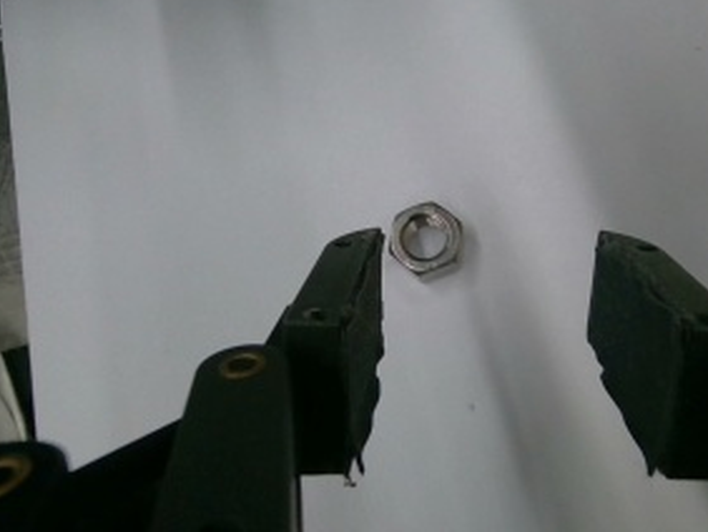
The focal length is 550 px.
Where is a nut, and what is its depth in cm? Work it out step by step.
Pixel: (425, 214)
Edge pixels: (425, 204), (425, 277)
Apparent size = 277 − 204 = 73 px
Physical size ≈ 2.2 cm
Distance from the camera = focal length × physical size / apparent size = 550 × 2.2 / 73 = 16.6 cm
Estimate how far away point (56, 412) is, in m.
0.17
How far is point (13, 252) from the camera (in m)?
0.26
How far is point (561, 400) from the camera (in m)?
0.15
